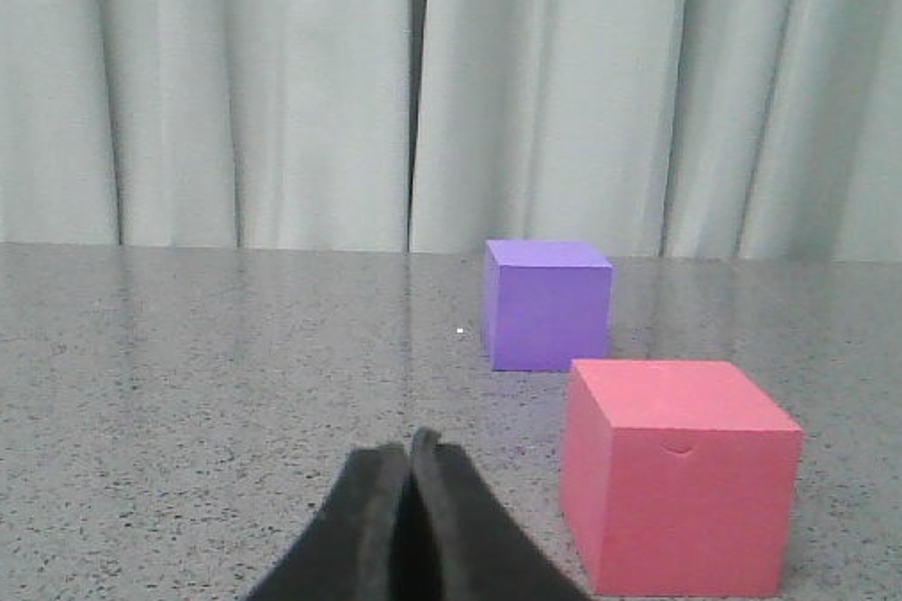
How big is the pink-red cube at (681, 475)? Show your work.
Real size: about 8.0 cm
Edge pixels: (679, 594), (683, 361)
Size in pixels = sqrt((683 - 679)^2 + (594 - 361)^2) = 233 px
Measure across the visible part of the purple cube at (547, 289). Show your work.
Real size: about 7.0 cm
Edge pixels: (545, 368), (549, 242)
Size in pixels = sqrt((549 - 545)^2 + (368 - 242)^2) = 126 px
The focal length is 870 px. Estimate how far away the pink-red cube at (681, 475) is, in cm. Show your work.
Distance from the camera = focal length * real size / size in pixels = 870 * 8.0 / 233 = 29.9 cm
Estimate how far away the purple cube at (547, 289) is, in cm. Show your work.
Distance from the camera = focal length * real size / size in pixels = 870 * 7.0 / 126 = 48.3 cm
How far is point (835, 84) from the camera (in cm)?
67.3
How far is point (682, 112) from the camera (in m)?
0.686
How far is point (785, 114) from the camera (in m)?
0.667
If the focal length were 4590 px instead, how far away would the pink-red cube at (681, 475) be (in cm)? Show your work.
Distance from the camera = focal length * real size / size in pixels = 4590 * 8.0 / 233 = 157.6 cm
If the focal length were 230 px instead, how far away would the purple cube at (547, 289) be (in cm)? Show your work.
Distance from the camera = focal length * real size / size in pixels = 230 * 7.0 / 126 = 12.8 cm
